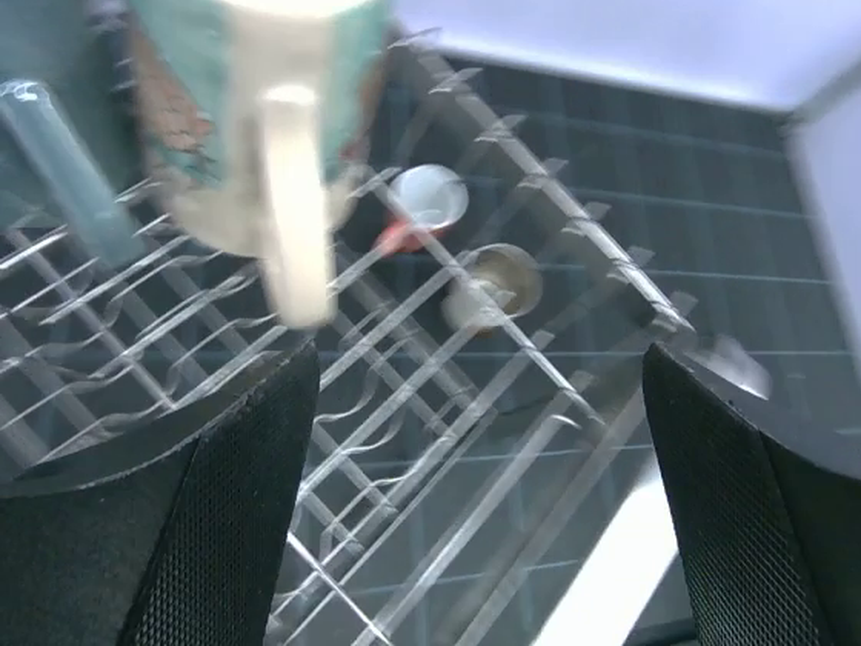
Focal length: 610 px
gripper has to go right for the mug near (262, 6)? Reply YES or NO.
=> NO
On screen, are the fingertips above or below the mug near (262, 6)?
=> below
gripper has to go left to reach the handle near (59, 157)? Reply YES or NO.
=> YES
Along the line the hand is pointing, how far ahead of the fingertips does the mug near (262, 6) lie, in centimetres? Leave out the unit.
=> 7.1
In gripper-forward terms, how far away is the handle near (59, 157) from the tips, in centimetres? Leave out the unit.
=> 7.2
